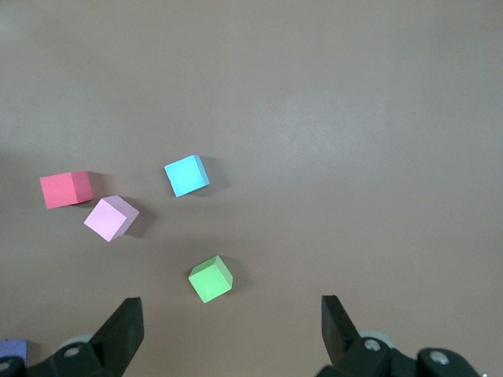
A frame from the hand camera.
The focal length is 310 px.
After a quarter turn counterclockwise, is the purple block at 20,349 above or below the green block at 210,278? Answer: below
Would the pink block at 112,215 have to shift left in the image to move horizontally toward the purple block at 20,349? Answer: yes
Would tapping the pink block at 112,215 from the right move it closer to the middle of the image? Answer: no
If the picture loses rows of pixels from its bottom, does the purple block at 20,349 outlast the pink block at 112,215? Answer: no
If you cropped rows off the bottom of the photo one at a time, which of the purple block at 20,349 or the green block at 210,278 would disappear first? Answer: the purple block
